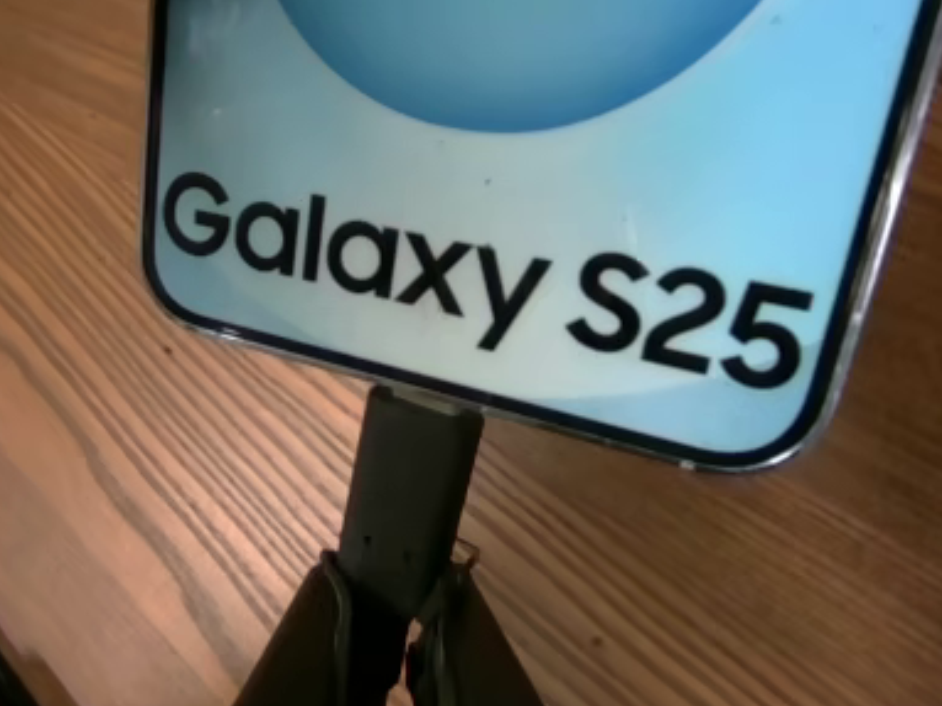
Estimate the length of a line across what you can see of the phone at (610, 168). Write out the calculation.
Real size ≈ 7.0 cm
Edge pixels: (146, 168), (906, 168)
Size in the image = 906 - 146 = 760 px
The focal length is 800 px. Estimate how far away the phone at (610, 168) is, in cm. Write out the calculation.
Distance = focal length * real size / size in the image = 800 * 7.0 / 760 = 7.4 cm
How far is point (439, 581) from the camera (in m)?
0.085
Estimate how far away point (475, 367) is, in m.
0.075
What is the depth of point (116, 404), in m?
0.347
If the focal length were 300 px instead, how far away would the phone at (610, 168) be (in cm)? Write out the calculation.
Distance = focal length * real size / size in the image = 300 * 7.0 / 760 = 2.8 cm
